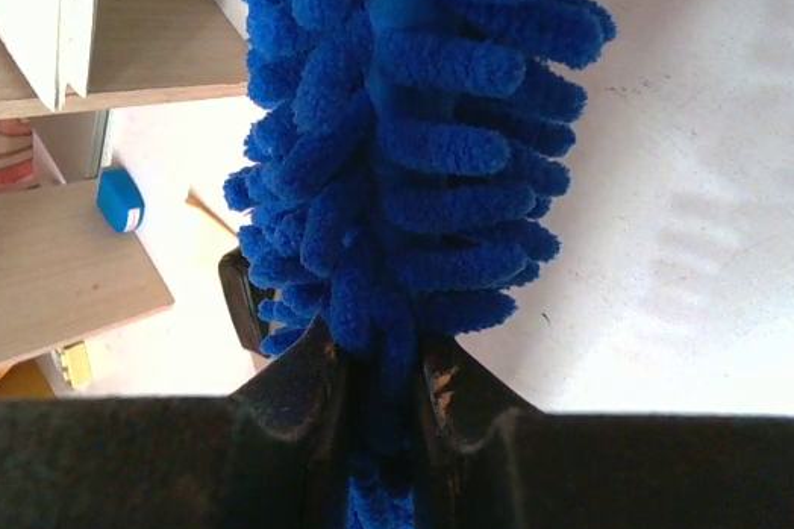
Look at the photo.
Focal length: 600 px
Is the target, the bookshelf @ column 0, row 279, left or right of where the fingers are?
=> Left.
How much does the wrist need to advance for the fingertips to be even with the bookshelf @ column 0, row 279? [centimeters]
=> Approx. 18.5 cm.
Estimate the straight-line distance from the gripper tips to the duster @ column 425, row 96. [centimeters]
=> Approx. 6.9 cm.
